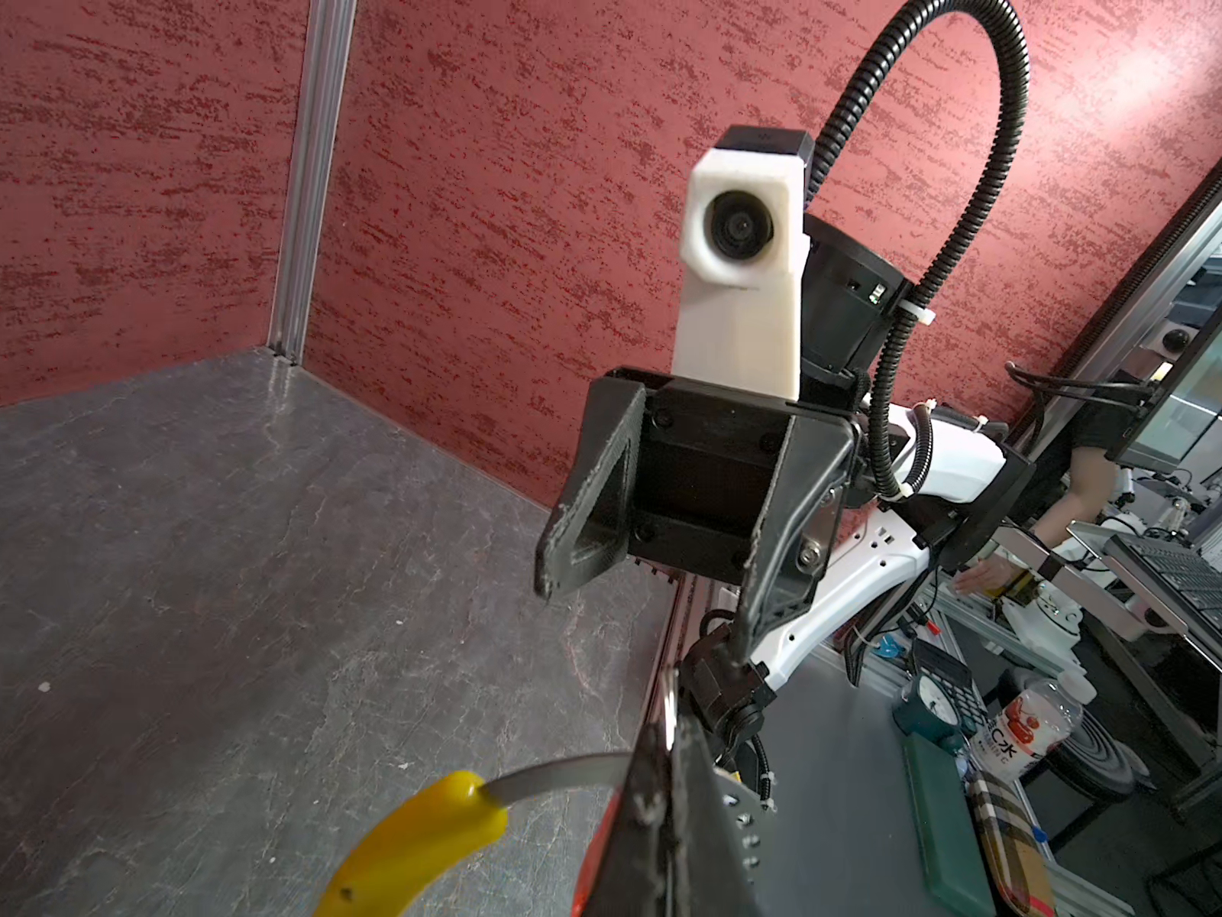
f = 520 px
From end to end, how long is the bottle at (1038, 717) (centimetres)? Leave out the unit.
18
